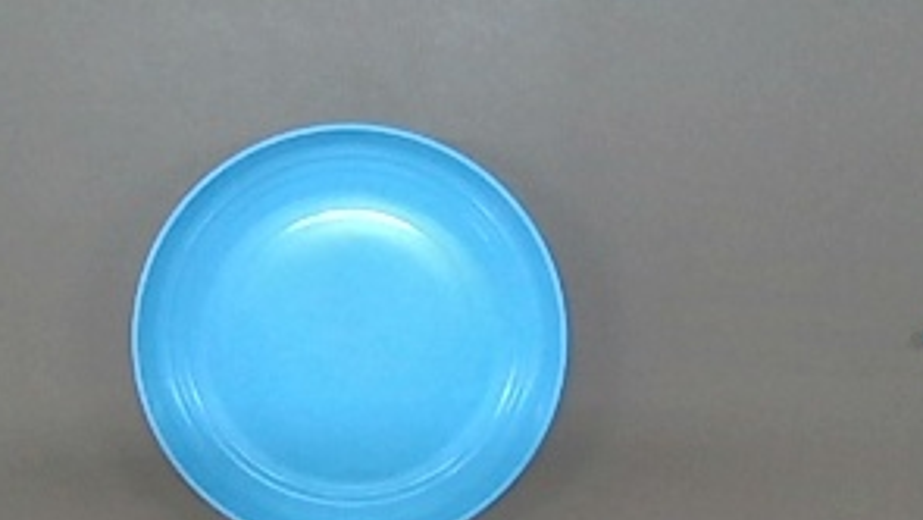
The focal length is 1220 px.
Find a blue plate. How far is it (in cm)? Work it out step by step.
Pixel: (348, 339)
Edges: (132, 339), (567, 339)
Apparent size = 567 − 132 = 435 px
Real size ≈ 19.8 cm
Depth = focal length × real size ÷ apparent size = 1220 × 19.8 ÷ 435 = 55.5 cm
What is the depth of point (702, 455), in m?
0.585
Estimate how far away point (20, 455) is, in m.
0.583
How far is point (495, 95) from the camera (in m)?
0.560
